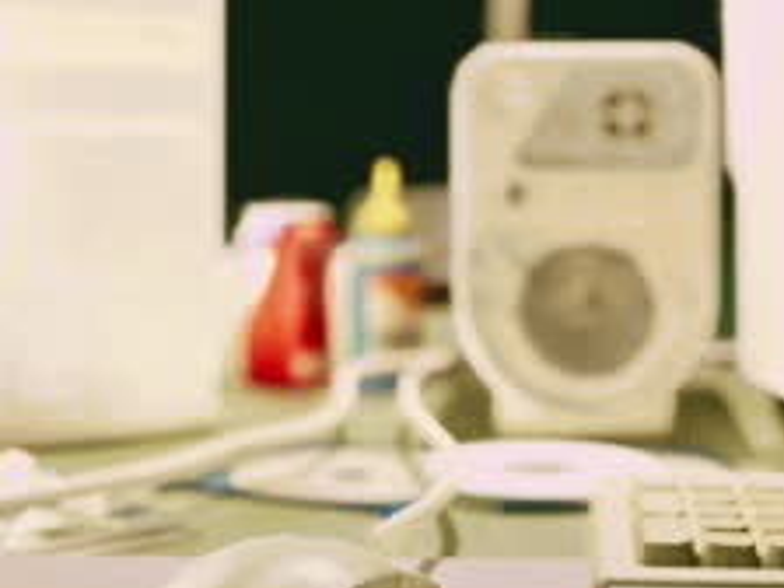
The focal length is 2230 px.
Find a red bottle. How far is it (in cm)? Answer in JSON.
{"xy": [295, 306], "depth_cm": 111.8}
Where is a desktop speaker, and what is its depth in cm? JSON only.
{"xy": [586, 229], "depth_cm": 99.7}
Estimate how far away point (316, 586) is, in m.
0.677
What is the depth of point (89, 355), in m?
0.958
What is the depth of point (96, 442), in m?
0.969
